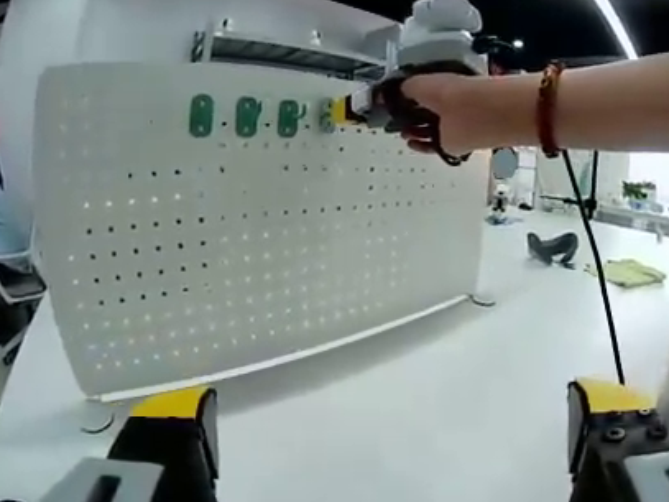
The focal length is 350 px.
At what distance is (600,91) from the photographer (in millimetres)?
142

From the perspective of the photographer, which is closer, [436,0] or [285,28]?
[436,0]

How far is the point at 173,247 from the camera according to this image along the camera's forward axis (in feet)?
1.152

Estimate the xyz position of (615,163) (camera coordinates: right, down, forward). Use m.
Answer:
(4.359, -1.321, 4.005)

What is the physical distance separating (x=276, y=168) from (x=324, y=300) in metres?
0.190

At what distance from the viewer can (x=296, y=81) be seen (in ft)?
1.231

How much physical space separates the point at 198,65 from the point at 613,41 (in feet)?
17.802

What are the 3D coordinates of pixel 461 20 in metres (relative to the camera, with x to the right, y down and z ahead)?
(0.102, -0.196, 0.234)

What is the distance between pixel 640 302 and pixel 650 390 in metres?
0.389

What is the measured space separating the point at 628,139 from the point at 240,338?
440 millimetres

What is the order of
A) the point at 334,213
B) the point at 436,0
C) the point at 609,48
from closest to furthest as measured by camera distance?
1. the point at 436,0
2. the point at 334,213
3. the point at 609,48

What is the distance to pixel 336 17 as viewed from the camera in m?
2.833

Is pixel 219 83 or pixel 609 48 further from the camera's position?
pixel 609 48

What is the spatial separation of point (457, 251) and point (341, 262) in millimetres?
262

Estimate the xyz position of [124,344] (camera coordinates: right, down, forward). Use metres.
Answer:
(-0.246, 0.110, 0.339)

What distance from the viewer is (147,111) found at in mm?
297

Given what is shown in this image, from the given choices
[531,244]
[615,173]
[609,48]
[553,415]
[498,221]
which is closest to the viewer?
[553,415]

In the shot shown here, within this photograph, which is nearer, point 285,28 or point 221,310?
point 221,310

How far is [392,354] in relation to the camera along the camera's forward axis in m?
0.483

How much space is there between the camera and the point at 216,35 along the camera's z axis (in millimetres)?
1812

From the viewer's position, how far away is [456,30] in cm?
24.1

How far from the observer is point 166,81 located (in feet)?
0.980

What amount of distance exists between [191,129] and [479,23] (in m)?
0.299
